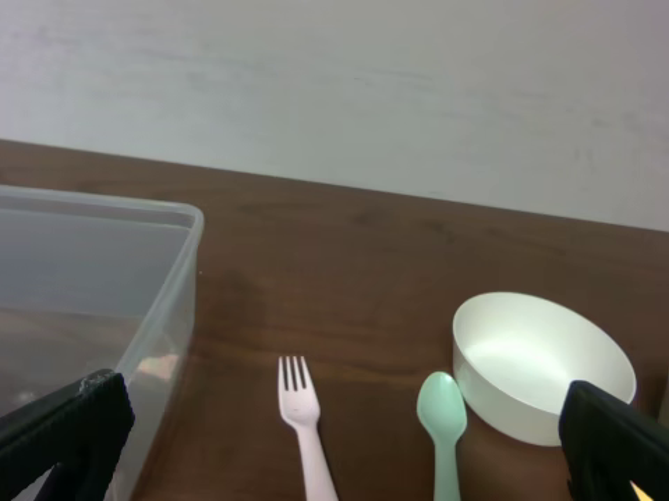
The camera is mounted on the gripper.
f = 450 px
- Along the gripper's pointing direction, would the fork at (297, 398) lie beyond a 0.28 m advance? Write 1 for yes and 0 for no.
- 0
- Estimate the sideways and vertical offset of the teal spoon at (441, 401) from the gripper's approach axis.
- You'd move 0.069 m to the right and 0.154 m down.
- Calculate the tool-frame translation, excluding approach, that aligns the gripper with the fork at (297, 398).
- To line the gripper up with the fork at (297, 398) in its own frame, it should move 0.029 m to the left and 0.146 m down.
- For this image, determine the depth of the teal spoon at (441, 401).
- I'd say 0.312 m.
